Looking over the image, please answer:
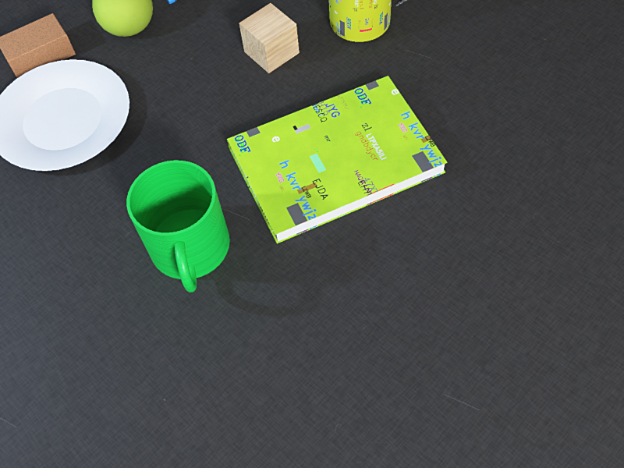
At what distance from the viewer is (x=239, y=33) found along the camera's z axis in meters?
0.973

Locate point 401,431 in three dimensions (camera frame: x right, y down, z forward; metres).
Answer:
(0.083, 0.184, 0.705)

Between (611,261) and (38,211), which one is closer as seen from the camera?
(611,261)

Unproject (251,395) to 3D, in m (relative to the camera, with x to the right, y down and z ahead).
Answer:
(-0.058, 0.156, 0.731)

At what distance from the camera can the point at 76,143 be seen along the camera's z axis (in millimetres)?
892

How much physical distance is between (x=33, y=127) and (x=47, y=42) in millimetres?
112

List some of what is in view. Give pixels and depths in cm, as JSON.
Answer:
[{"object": "cube", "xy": [269, 37], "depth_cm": 89.8}, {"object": "box", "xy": [36, 45], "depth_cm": 93.2}]

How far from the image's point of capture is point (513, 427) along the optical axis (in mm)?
701

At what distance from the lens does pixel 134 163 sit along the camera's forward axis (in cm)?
87.8

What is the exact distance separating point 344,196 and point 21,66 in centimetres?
44.6

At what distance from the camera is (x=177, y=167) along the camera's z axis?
2.515 ft

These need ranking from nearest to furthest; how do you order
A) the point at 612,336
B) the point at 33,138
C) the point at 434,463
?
the point at 434,463
the point at 612,336
the point at 33,138

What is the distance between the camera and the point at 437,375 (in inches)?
28.74

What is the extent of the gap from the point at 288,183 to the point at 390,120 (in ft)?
0.464

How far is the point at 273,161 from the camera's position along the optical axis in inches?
33.20

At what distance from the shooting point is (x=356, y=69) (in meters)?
0.931

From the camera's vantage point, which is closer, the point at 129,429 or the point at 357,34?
the point at 129,429

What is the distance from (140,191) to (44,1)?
41.9 cm
